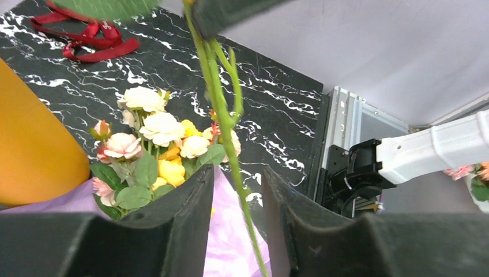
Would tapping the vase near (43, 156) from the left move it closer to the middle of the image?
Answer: yes
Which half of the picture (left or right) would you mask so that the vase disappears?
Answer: left
